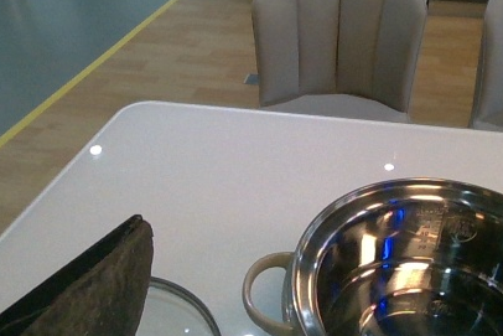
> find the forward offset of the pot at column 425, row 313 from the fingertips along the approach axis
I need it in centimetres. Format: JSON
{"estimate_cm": 22.7}
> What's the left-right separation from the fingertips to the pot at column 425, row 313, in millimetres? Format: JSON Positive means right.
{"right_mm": 99}
